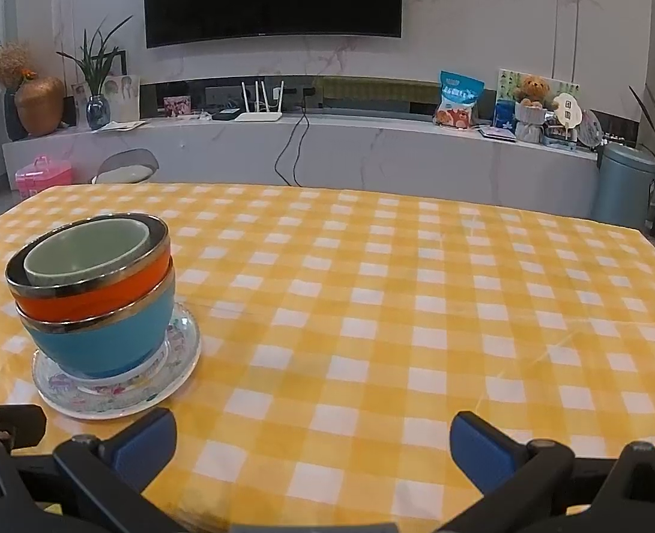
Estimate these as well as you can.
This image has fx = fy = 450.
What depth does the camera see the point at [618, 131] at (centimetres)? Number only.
171
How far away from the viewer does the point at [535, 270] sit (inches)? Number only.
20
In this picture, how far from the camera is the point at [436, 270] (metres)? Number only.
0.49
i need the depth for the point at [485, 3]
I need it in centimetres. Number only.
160
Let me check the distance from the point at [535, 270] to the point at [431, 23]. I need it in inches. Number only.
63
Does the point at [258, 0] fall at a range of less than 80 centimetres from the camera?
No.
